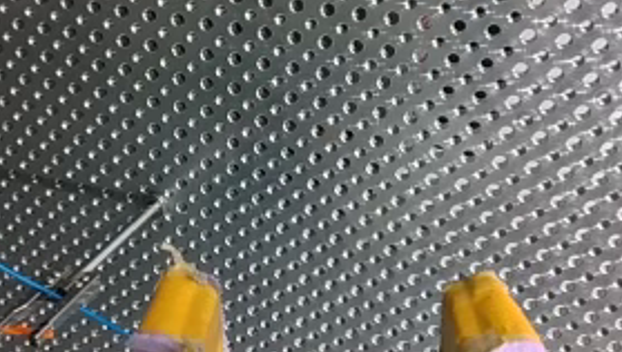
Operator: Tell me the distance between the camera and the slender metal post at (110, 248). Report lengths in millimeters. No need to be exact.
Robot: about 443 millimetres
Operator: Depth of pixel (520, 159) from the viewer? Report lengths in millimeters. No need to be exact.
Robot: about 419 millimetres
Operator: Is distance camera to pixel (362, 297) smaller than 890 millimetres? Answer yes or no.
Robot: yes
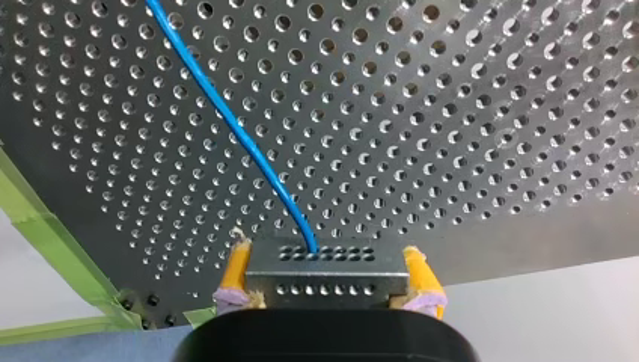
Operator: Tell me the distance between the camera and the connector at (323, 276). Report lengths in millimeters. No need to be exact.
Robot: about 117 millimetres
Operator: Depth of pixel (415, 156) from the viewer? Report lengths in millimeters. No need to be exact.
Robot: about 306 millimetres
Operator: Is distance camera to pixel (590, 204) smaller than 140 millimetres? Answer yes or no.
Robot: no
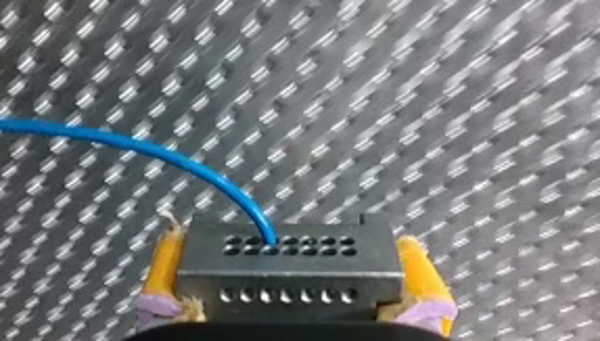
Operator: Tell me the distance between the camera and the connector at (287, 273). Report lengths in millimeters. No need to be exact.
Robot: about 119 millimetres
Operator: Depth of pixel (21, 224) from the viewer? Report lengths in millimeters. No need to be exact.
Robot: about 318 millimetres
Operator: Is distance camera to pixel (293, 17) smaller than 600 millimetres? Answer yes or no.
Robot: yes
